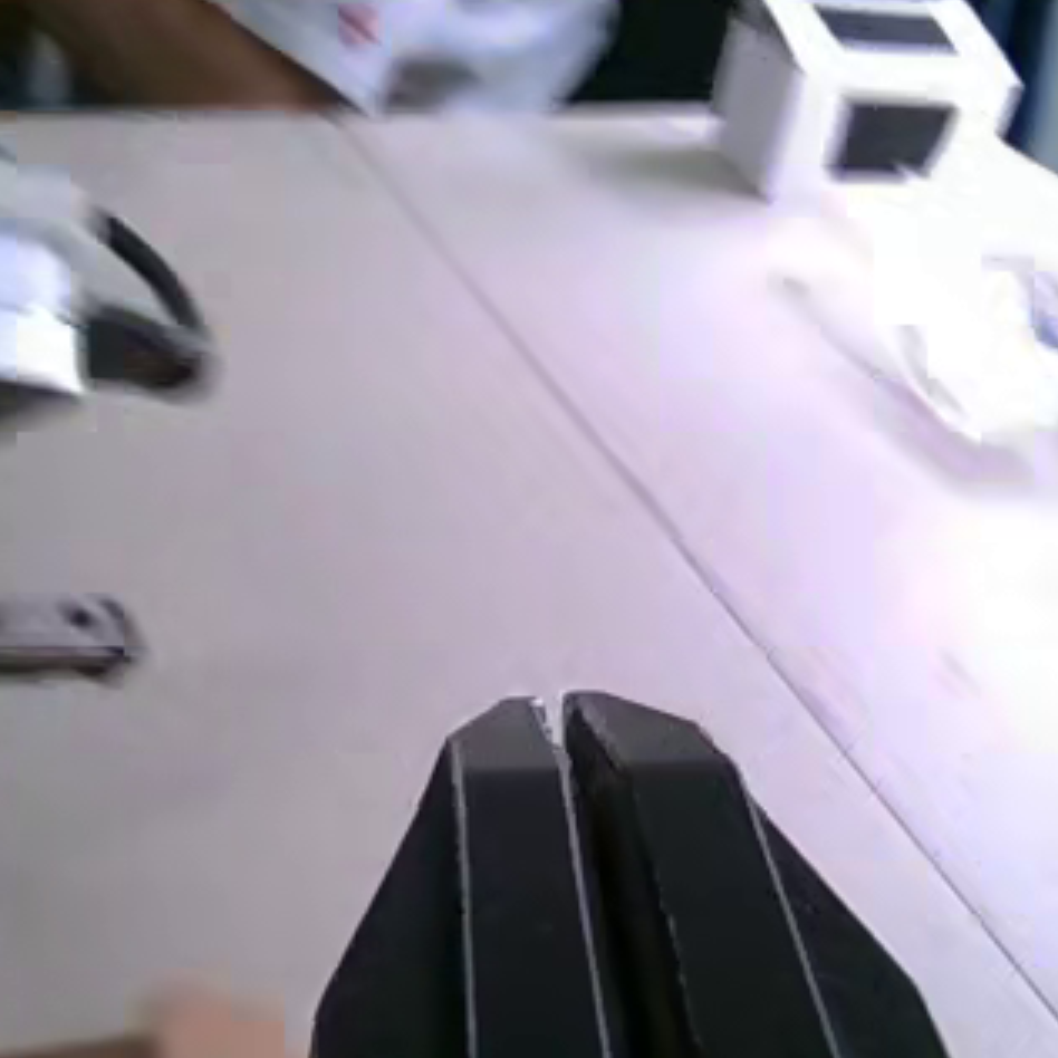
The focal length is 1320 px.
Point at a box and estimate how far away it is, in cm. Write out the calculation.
Pixel: (852, 82)
Edge pixels: (718, 83), (1012, 104)
Size in pixels = √((1012 − 718)² + (104 − 83)²) = 295 px
Physical size ≈ 13.9 cm
Depth = focal length × physical size ÷ size in pixels = 1320 × 13.9 ÷ 295 = 62.2 cm
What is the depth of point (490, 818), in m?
0.075
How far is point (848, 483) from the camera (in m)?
0.430
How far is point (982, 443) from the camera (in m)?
0.461
